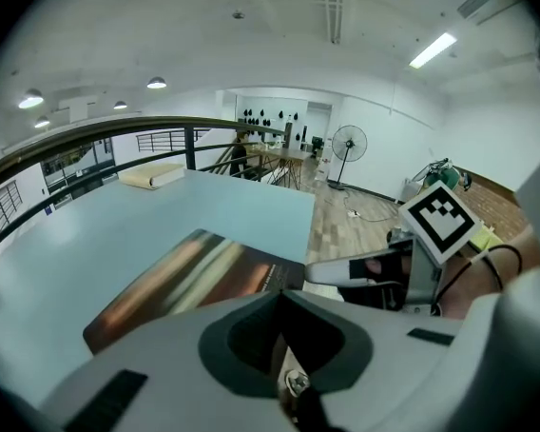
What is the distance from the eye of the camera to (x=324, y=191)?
2.986m

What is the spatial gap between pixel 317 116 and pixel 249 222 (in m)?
6.145

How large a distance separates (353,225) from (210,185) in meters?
2.059

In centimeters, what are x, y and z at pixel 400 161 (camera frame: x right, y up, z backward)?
(312.9, 134.8, -255.9)

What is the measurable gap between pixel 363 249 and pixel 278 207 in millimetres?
1629

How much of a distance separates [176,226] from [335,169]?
3.828 metres

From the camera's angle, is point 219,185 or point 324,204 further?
point 324,204

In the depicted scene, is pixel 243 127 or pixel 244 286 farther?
pixel 243 127

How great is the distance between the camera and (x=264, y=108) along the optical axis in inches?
183.78

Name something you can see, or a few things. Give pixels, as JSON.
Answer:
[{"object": "railing", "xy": [115, 129]}]

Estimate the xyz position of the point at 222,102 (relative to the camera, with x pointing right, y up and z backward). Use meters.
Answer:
(-1.531, 3.619, -3.771)

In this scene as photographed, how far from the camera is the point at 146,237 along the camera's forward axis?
0.214 metres

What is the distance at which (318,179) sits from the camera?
377.1 cm

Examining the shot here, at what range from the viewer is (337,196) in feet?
9.281

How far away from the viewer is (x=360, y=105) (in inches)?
95.05

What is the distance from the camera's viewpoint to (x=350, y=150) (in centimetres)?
278.2

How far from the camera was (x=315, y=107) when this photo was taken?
4518 mm

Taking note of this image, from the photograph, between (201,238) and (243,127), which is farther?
(243,127)
